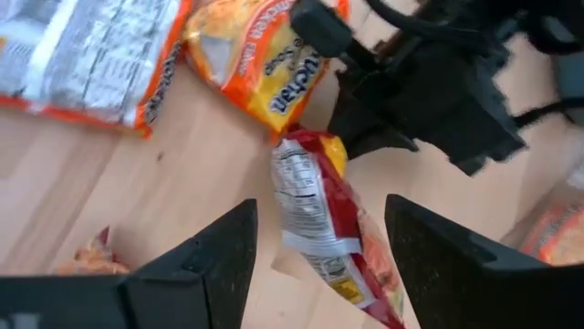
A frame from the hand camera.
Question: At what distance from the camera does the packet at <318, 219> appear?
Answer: The camera is 16.1 cm from the packet at <318, 219>.

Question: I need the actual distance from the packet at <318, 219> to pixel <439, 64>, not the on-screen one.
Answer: Straight line: 10.6 cm.

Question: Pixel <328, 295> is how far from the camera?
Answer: Maybe 24.1 cm.

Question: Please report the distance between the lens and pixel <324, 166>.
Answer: 16.9 cm or so.

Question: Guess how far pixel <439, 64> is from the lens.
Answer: About 15.9 cm.

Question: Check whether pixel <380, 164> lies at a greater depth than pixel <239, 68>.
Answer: Yes.

